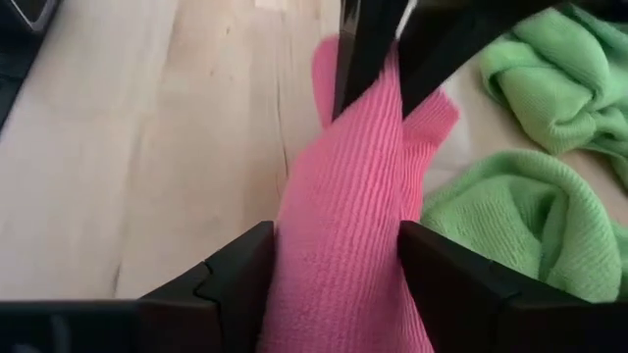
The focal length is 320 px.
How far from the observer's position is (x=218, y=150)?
0.514 feet

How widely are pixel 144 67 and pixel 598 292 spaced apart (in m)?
0.232

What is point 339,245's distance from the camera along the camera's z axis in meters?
0.087

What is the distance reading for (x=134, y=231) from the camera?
13.1cm

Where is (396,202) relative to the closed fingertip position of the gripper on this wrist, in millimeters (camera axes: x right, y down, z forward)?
(16, -11, -12)

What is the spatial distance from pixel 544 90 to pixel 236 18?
201 millimetres

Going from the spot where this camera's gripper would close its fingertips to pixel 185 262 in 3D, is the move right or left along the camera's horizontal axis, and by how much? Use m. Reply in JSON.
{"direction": "left", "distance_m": 0.063}

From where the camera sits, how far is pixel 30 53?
0.150 metres

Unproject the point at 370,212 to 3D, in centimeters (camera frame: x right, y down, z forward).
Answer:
(1.7, 1.0, 9.1)

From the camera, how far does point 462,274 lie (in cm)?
7.0

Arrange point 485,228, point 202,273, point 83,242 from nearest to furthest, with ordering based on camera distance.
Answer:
point 202,273 < point 83,242 < point 485,228

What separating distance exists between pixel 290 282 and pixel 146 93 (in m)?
0.129

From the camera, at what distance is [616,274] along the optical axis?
0.128m

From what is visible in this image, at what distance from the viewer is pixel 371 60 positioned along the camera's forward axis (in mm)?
98

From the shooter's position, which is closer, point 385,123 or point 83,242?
point 385,123

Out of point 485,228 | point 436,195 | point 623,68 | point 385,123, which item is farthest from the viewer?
point 623,68

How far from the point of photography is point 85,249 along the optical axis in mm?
123

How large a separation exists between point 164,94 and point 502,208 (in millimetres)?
181

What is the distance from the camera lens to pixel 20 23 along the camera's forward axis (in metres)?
0.139

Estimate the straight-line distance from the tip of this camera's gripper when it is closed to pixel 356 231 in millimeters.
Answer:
21

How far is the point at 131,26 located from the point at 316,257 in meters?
0.172

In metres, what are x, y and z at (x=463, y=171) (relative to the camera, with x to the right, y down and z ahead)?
(0.093, -0.005, 0.193)

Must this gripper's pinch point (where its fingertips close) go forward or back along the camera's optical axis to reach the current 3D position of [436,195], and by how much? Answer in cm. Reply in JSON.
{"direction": "forward", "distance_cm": 6.2}

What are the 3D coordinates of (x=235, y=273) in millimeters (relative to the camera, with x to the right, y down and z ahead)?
(-16, 20, 67)

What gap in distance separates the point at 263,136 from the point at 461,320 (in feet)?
0.411

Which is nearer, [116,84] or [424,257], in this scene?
[424,257]

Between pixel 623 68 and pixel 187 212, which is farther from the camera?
pixel 623 68
